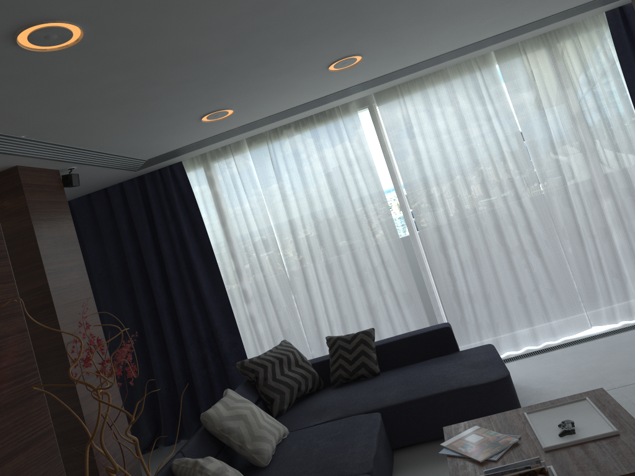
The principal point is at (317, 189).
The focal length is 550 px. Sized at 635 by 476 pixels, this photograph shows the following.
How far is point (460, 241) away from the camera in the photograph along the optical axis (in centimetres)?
488

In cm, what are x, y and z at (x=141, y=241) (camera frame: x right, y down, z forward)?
(-171, 51, 531)

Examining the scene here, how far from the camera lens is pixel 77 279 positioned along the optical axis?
13.2ft

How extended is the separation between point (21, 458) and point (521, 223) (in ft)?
14.9

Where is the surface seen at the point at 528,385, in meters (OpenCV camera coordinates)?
(1.51, 1.41, 3.91)

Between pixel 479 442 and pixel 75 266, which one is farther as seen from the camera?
pixel 75 266

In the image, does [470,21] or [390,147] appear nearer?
[470,21]

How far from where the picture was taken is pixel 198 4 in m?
2.33

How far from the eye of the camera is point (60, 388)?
3660 mm

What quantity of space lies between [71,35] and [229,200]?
3137mm

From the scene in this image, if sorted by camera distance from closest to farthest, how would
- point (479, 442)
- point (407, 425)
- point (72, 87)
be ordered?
point (479, 442) < point (72, 87) < point (407, 425)

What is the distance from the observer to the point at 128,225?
539 cm

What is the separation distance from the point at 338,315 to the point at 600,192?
2514mm

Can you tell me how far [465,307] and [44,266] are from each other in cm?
339

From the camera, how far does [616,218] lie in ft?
15.2

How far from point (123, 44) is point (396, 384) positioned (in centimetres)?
277

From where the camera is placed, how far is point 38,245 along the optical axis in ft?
12.2

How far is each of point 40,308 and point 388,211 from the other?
2904mm

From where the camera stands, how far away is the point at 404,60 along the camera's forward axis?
420cm

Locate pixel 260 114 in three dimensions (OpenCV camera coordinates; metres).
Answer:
(-0.46, -0.61, 4.46)

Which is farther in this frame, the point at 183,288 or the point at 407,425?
the point at 183,288

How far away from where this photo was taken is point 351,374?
417 cm

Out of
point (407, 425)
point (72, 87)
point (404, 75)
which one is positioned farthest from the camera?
point (404, 75)
